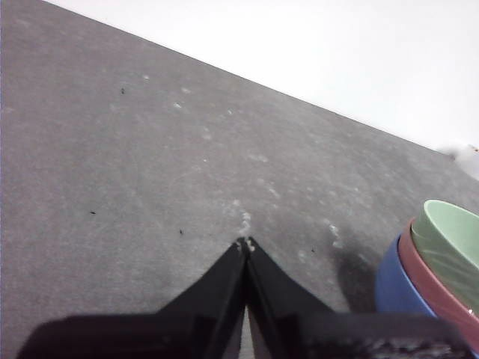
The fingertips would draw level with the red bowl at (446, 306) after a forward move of 0.07 m.
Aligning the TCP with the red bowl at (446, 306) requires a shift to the right.
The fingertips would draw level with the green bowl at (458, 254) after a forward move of 0.09 m.
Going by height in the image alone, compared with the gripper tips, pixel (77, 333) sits lower.
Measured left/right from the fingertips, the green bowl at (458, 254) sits 0.15 m to the right.
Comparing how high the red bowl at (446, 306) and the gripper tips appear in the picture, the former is lower.
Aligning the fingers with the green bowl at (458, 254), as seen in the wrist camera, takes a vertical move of 0.06 m down.
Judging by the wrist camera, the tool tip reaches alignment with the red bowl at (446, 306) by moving down.
